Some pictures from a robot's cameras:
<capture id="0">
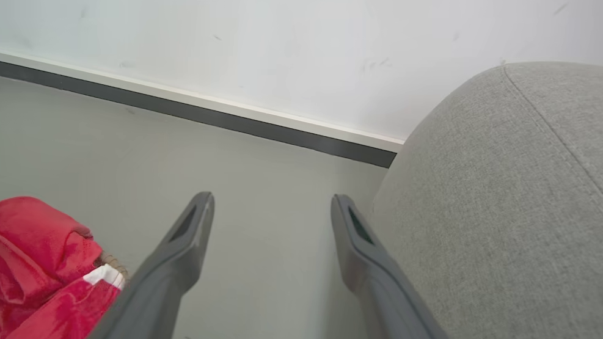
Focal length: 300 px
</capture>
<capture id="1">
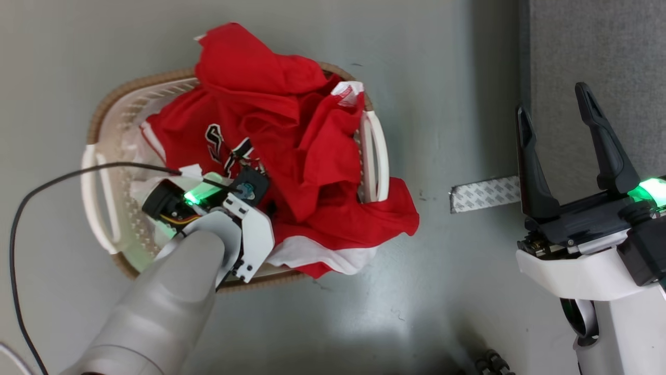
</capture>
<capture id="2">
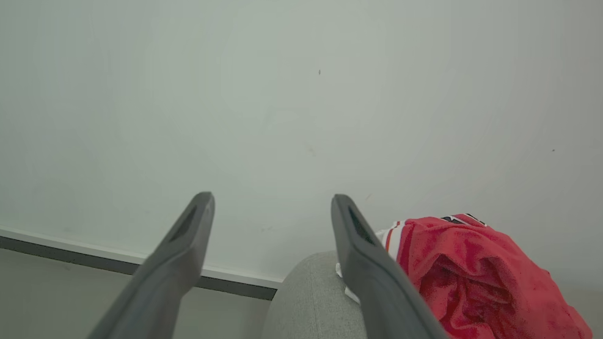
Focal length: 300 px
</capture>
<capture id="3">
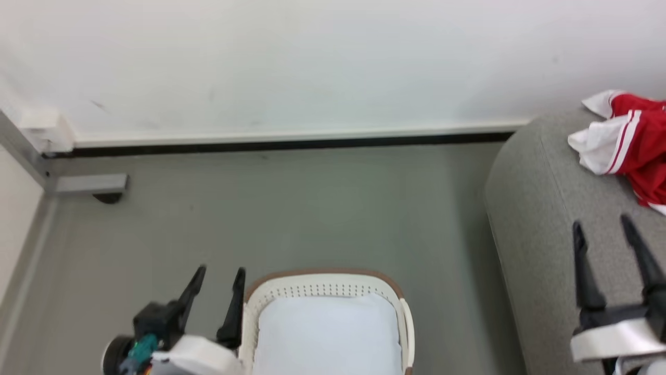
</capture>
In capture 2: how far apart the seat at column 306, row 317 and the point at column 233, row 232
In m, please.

~0.405 m.

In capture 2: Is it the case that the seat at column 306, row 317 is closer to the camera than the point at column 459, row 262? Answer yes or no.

No.

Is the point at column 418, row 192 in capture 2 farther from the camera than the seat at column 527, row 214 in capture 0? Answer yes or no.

Yes.

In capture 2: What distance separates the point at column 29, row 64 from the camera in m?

~0.575 m.

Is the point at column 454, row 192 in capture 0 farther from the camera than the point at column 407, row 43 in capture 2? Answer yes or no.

No.

